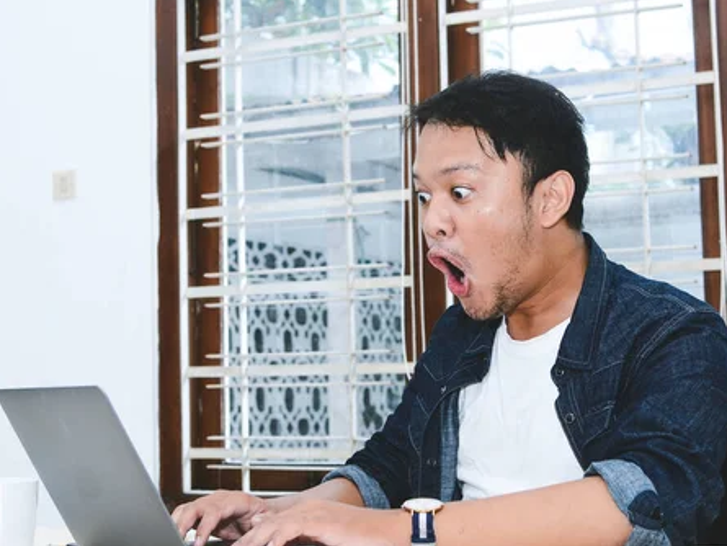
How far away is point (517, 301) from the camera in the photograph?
5.60ft

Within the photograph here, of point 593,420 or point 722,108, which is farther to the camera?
point 722,108

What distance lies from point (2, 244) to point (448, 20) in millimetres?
1372

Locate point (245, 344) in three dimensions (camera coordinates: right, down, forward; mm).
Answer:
(-304, 184, 2972)

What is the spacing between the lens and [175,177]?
2.99 meters

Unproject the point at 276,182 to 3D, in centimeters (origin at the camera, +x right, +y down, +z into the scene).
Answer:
(-22, -23, 297)

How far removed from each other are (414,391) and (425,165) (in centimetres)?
40

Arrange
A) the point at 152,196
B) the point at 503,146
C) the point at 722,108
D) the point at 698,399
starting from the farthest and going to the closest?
the point at 152,196
the point at 722,108
the point at 503,146
the point at 698,399

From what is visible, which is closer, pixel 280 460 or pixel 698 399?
pixel 698 399

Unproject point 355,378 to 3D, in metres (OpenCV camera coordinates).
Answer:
(-0.02, 0.25, 2.78)

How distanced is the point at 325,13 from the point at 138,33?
51 centimetres

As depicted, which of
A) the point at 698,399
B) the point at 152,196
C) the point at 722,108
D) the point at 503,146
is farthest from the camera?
the point at 152,196

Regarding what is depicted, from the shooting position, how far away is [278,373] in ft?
9.24

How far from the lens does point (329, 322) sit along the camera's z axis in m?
2.86

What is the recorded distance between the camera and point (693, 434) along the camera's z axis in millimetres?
1349

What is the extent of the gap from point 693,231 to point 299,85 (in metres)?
1.06

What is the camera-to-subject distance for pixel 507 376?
1.75 meters

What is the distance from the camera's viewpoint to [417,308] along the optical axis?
2738 mm

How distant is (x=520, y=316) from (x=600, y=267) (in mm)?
163

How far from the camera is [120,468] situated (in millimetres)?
1094

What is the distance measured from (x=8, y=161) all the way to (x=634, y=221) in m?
1.70

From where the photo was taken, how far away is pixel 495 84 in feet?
5.61

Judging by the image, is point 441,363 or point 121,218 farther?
point 121,218
